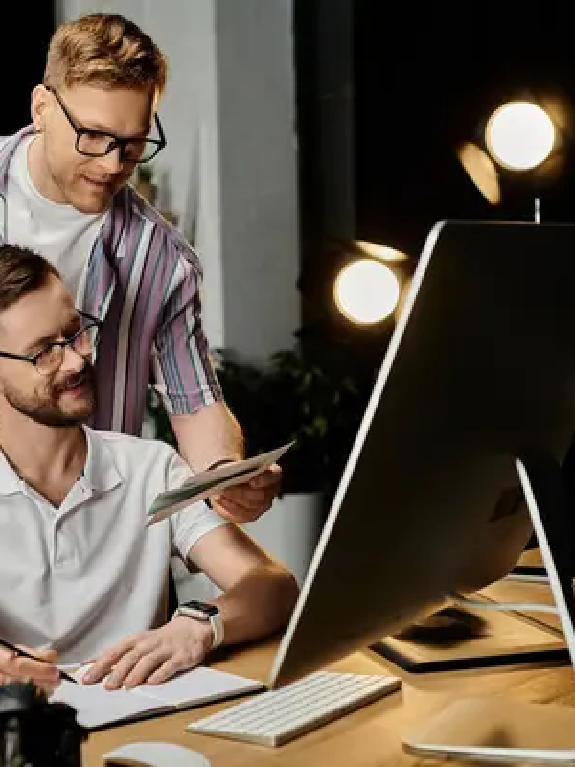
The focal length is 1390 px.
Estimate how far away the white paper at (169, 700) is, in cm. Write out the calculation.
Opposite edges: (59, 701), (260, 681)
Real size: about 22.8 cm
Size in the image = sqrt((260 - 59)^2 + (701 - 681)^2) = 202 px
Depth = focal length * real size / size in the image = 1390 * 22.8 / 202 = 156.9 cm
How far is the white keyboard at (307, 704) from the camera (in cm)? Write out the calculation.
Opposite edges: (188, 729), (400, 679)
Real size: about 23.7 cm
Size in the image = sqrt((400 - 188)^2 + (729 - 679)^2) = 218 px
Depth = focal length * real size / size in the image = 1390 * 23.7 / 218 = 151.1 cm
